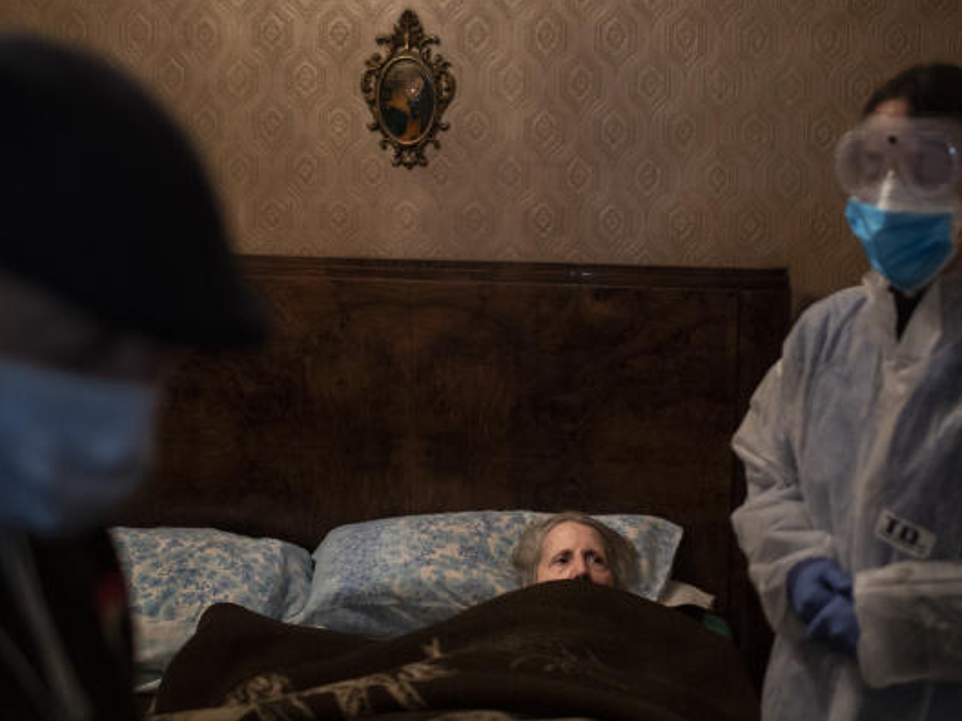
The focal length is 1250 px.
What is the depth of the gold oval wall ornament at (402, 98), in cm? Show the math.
Edge pixels: (424, 25), (391, 160)
Actual size ≈ 33.5 cm
Size in pixels = √((424 - 391)² + (160 - 25)²) = 139 px
Depth = focal length · actual size / size in pixels = 1250 · 33.5 / 139 = 301.3 cm
